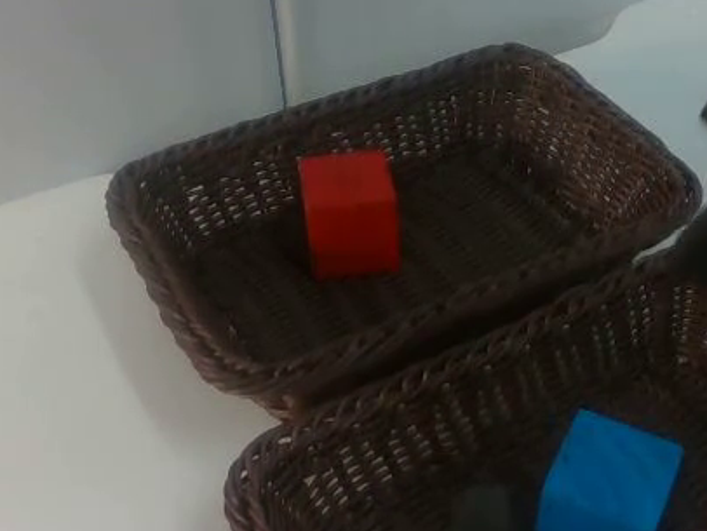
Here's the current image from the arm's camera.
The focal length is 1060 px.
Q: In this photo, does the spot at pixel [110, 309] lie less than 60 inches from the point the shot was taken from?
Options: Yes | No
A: Yes
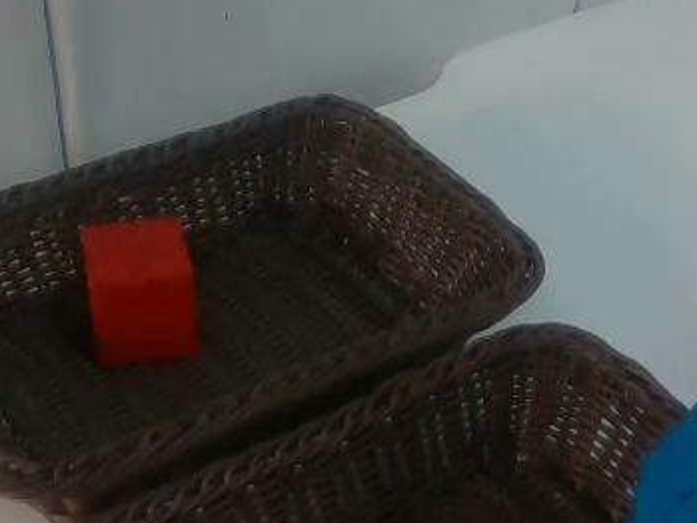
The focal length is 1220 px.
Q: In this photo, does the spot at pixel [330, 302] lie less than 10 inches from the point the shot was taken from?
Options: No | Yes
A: No
